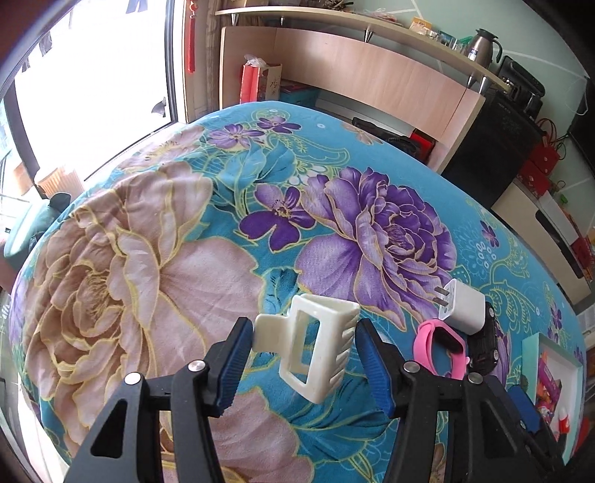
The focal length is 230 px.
Input: Compare the depth of the spot at [485, 267] and the spot at [366, 344]; which is closer to the camera? Answer in a sentence.
Output: Of the spot at [485, 267] and the spot at [366, 344], the shallower in depth is the spot at [366, 344].
Input: Range to the spot at [202, 151]? Answer in a sentence.
Output: From the viewpoint of this photo, the spot at [202, 151] is 232 mm away.
Input: How far into the scene is the spot at [205, 120], counting from the camera? Answer in a sentence.
Output: Seen from the camera, the spot at [205, 120] lies at a depth of 285 mm.
Input: How much farther into the scene does the spot at [251, 203] lie than the spot at [399, 319]? Answer in a sentence.
Output: In this image, the spot at [251, 203] is behind the spot at [399, 319] by roughly 28 mm.
Input: Give the depth of the spot at [147, 147] relative to the camera. Answer in a sentence.
Output: Relative to the camera, the spot at [147, 147] sits at a depth of 230 mm.
